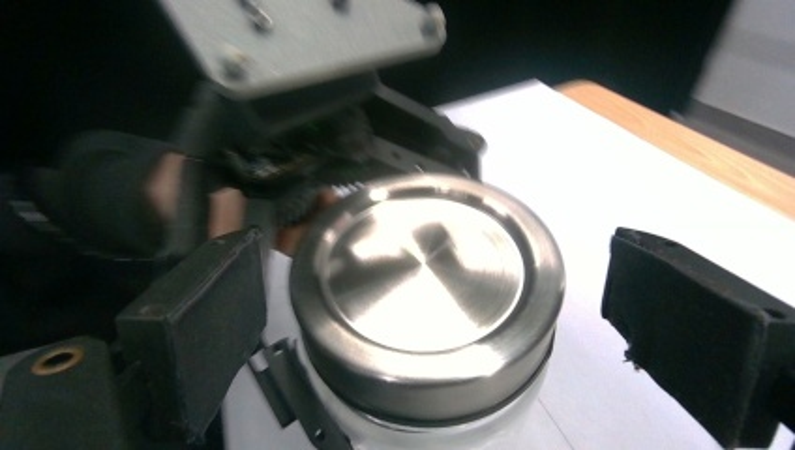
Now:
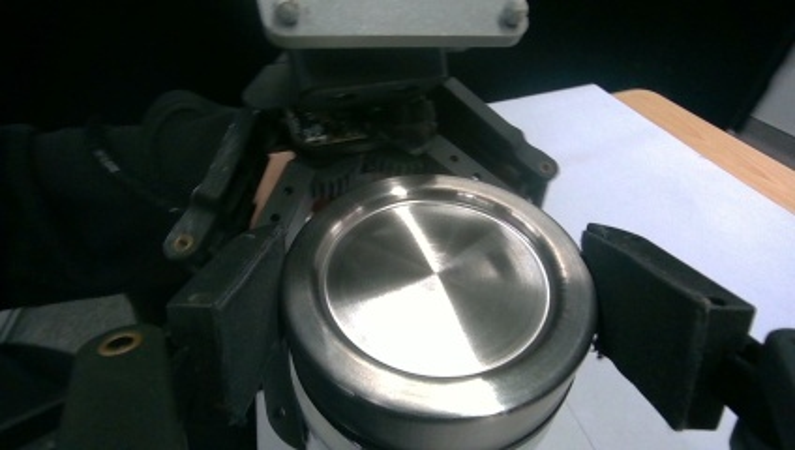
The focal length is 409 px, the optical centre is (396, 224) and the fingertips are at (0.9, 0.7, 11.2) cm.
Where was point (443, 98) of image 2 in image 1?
[373, 103]
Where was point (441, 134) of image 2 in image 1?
[377, 135]
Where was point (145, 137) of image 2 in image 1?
[69, 183]
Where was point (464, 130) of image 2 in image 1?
[393, 126]
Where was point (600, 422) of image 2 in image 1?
[567, 407]
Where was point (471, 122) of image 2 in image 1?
[400, 118]
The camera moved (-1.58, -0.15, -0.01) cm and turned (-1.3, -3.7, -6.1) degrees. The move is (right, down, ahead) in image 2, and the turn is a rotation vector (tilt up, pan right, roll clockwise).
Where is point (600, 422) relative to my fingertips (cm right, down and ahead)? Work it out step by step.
Match in image 1: (567, 407)
Lens distortion: small
Corrected for the turn = (567, 407) rotated by (1.3, 3.7, 6.1) degrees = (576, 420)
Disparity in x = 576 - 600 = -24 px
Pixels from centre = 576 - 396 = 180 px
Depth = (focal length * move right - pixels from centre * move ahead) / disparity = (409 * (-1.58) - 180 * (-0.01)) / (-24) = (-646.22 - (-1.8)) / (-24) = -644.42 / (-24) = 26.9 cm
Right of the camera ~ 13.6 cm
Down from the camera ~ 13.1 cm
From the fingertips = (right, down, depth) - fingertips = (13.6, 13.1, 26.9) - (0.9, 0.7, 11.2) = (12.7, 12.4, 15.7) cm
Is that point where the fingertips would close? no
